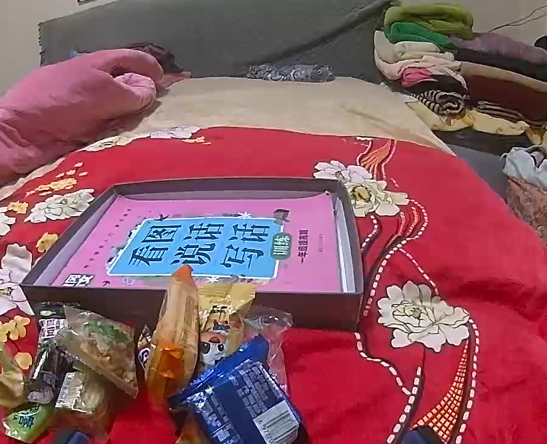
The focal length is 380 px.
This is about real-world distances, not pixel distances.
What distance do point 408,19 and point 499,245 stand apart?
1.707 m

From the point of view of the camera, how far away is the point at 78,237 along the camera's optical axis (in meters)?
0.394

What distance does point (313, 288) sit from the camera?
1.039 feet

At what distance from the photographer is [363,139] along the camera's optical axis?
746 millimetres

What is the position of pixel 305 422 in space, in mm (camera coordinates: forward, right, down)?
(204, 21, 120)

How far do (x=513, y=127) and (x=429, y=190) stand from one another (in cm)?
137.8

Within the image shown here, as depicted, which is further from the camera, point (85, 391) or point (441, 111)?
point (441, 111)

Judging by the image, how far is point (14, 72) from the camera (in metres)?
2.152

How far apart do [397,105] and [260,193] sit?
91.4 cm

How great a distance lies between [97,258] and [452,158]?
65.0 centimetres

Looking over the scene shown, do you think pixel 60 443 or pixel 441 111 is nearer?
pixel 60 443

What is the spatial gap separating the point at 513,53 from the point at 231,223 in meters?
1.830

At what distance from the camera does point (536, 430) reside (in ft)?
0.622

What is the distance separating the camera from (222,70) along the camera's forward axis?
2051mm

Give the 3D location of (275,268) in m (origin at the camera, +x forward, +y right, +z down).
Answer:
(0.345, 0.002, 0.043)

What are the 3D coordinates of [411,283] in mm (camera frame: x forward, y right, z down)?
(334, 131, 52)

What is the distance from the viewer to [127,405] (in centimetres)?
22.1

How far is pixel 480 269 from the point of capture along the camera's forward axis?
0.337 meters

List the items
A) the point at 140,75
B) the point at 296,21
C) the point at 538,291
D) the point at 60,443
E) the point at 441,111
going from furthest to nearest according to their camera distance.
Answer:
1. the point at 296,21
2. the point at 441,111
3. the point at 140,75
4. the point at 538,291
5. the point at 60,443

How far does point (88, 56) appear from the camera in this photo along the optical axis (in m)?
1.127

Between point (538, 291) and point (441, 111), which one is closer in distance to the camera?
point (538, 291)

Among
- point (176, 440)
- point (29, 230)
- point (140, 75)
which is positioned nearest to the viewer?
point (176, 440)

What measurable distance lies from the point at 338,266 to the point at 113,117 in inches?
35.11
